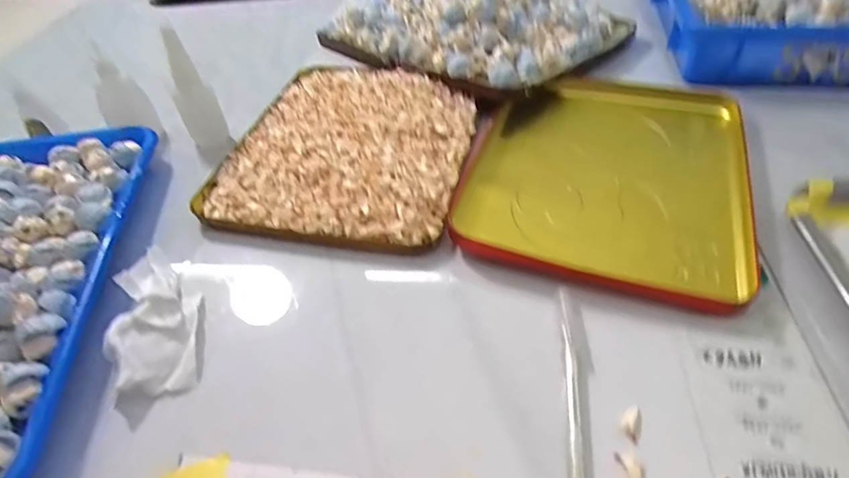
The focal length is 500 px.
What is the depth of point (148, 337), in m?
0.307
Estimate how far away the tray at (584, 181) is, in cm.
41.6
